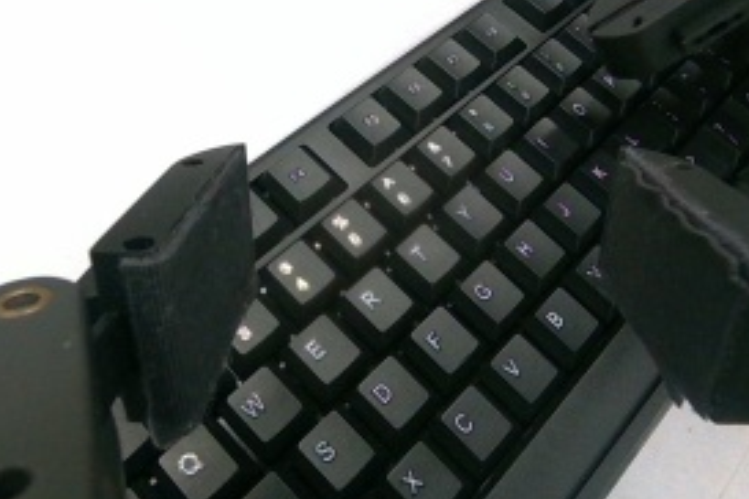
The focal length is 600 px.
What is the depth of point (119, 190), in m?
0.18
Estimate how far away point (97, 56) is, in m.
0.20
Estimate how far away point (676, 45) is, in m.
0.16
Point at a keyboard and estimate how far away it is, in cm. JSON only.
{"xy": [440, 407], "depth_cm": 14.7}
